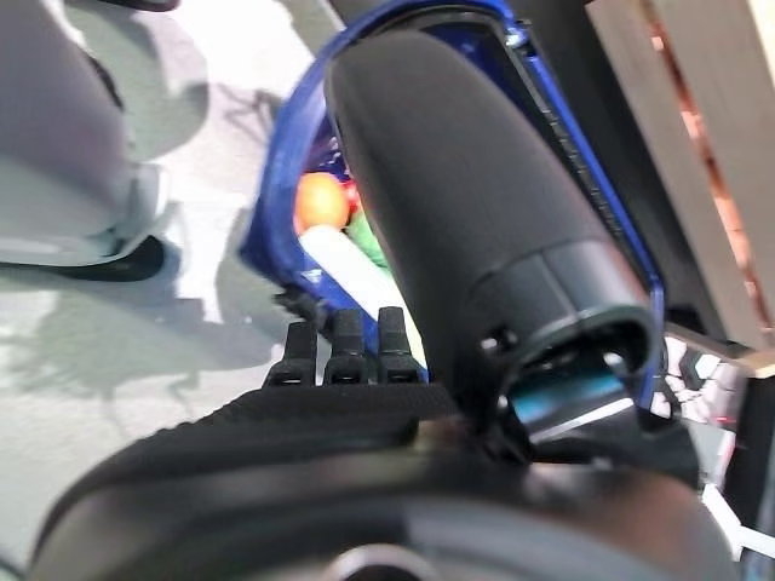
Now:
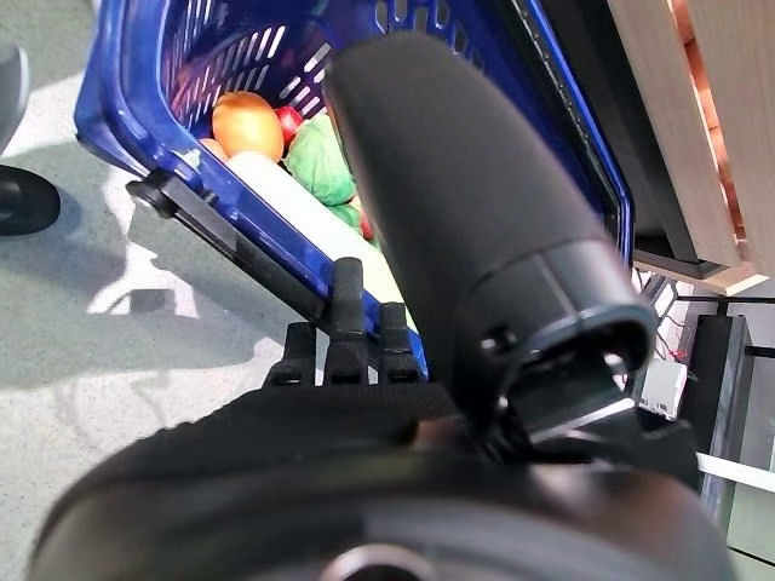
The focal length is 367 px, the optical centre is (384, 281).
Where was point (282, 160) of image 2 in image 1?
[345, 228]
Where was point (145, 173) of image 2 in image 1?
[272, 282]
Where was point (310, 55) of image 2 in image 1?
hidden
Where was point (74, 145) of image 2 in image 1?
[180, 210]
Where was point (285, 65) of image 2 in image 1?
hidden
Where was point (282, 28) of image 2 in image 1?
hidden
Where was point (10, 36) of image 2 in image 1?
[139, 123]
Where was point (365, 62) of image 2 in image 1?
on the gripper
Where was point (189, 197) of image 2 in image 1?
[302, 303]
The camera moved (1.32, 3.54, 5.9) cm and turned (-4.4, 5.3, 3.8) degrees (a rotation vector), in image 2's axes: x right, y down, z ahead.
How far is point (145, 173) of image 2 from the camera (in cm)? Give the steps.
Same point in image 1: (272, 282)
Lens distortion: small
With the camera's turn undone = (272, 282) rotated by (4.4, -5.3, -3.8) degrees = (233, 262)
Shift in y = 262 − 173 = 89 px
Pixels from centre = 262 − 281 = -19 px
Depth = (focal length × move down − pixels from centre × move ahead) / shift = (367 × 3.54 − (-19) × 5.9) / 89 = (1299.18 − (-112.1)) / 89 = 1411.28 / 89 = 15.9 cm
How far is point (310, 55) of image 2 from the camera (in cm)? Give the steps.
Same point in image 1: hidden, so can't triangulate
Estimated depth ≈ 39.4 cm
